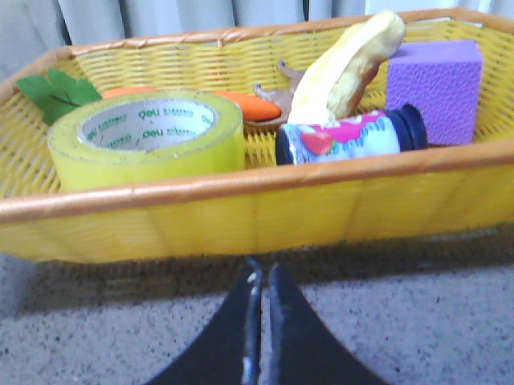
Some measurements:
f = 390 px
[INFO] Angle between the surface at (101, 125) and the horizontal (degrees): 87°
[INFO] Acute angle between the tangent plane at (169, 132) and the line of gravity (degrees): 1°
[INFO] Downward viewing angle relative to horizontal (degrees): 34°
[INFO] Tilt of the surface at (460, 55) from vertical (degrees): 85°
